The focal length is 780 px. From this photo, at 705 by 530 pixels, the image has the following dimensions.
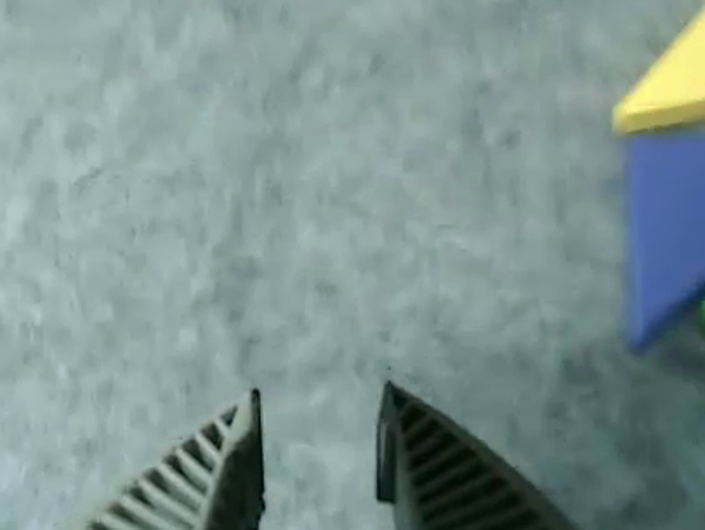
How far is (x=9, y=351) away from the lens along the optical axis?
0.200 m

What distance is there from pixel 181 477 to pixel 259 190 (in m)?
0.103

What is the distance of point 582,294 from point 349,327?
50 mm

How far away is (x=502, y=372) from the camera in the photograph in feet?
0.526

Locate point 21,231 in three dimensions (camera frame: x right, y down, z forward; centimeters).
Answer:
(-8.9, -0.9, 21.1)

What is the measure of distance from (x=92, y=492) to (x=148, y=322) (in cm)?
4.1

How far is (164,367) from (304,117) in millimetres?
70

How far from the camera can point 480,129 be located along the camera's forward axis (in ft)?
0.587

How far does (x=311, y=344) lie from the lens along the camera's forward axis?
176mm

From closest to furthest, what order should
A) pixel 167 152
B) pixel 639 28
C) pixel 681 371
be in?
pixel 681 371 → pixel 639 28 → pixel 167 152

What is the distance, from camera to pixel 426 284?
0.562ft

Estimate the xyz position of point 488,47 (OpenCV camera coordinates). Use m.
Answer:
(0.032, -0.051, 0.185)

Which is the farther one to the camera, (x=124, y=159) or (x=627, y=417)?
(x=124, y=159)

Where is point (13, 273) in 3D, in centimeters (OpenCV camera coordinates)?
(-9.0, 0.2, 20.7)

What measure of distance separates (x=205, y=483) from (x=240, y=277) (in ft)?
0.305

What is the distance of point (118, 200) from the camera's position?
0.204 meters

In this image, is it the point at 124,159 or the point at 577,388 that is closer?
the point at 577,388

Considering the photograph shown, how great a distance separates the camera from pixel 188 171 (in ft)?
0.657

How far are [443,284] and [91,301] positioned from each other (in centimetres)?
9.0

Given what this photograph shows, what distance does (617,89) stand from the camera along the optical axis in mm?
172

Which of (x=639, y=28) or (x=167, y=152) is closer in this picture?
(x=639, y=28)

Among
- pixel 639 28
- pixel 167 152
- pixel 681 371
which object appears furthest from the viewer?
pixel 167 152

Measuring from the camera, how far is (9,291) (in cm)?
20.6
